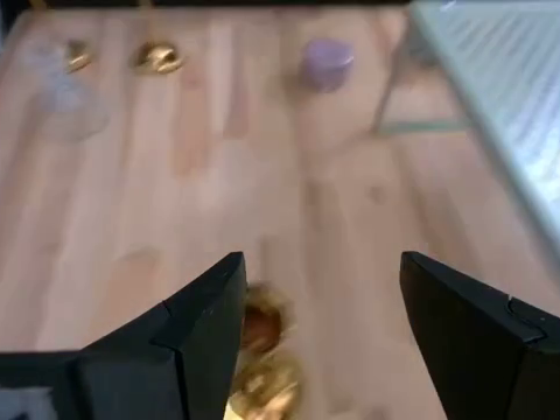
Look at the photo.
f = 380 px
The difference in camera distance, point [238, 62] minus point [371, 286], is 16.8cm.
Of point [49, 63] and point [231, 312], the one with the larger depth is point [49, 63].
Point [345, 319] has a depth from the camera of 31.6cm.
